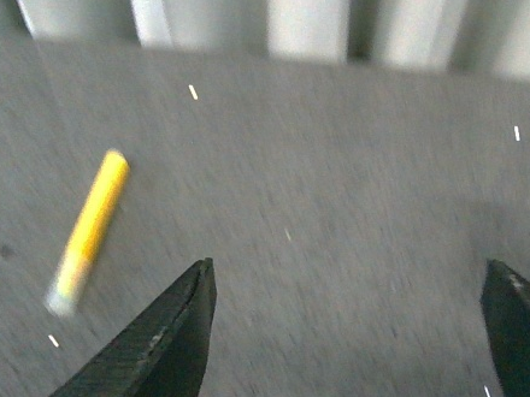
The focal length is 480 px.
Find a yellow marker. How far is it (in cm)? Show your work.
Position in the image: (98, 209)
Edge pixels: (73, 227), (101, 238)
Apparent size = sqrt((101 - 73)**2 + (238 - 227)**2) = 30 px
Actual size ~ 2.2 cm
Depth = focal length * actual size / apparent size = 480 * 2.2 / 30 = 35.2 cm
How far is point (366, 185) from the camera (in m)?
0.474
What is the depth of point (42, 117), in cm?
51.9
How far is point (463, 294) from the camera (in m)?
0.374
